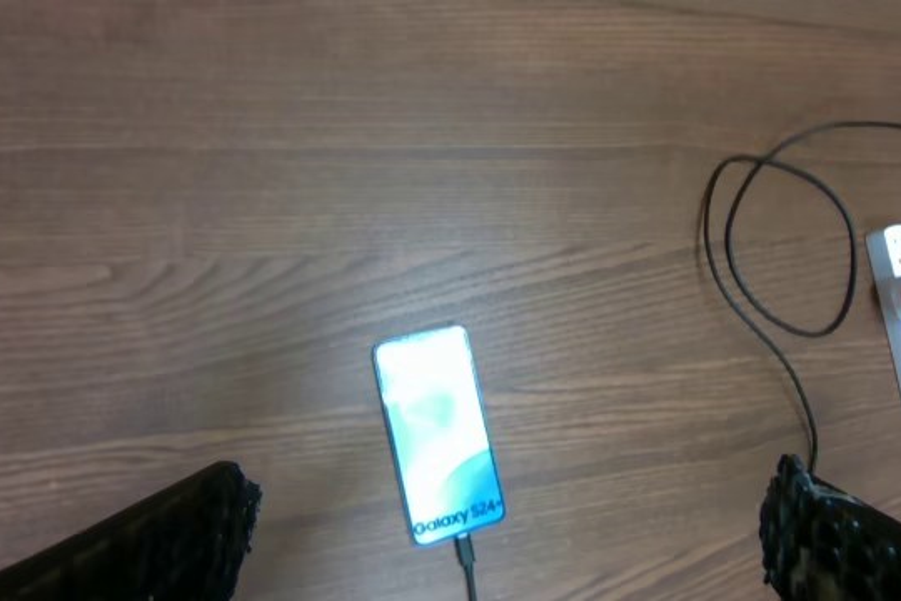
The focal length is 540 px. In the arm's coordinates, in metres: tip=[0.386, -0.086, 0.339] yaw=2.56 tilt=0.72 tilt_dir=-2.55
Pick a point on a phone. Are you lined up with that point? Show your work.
Phone: at (426, 374)
Where the gripper would land if it went straight down: (368, 426)
Gap right in the picture ~ 0.042 m
Gap up in the picture ~ 0.040 m
Picture right, in the arm's axes = (cos(yaw), sin(yaw)) = (cos(2.56), sin(2.56)) = (-0.836, 0.549)
Picture up, in the arm's axes = (-sin(yaw), cos(yaw)) = (-0.549, -0.836)
Move = gap right * picture right + gap up * picture up = 0.042 * (-0.836, 0.549) + 0.040 * (-0.549, -0.836) = (-0.057, -0.010) m
New position = tip + move = (0.386, -0.086) + (-0.057, -0.010) = (0.329, -0.096) m
Length of the move = sqrt((-0.057)**2 + (-0.010)**2) = 0.058 m
Lined up (within 0.02 m)? 0.058 >= 0.02, so no
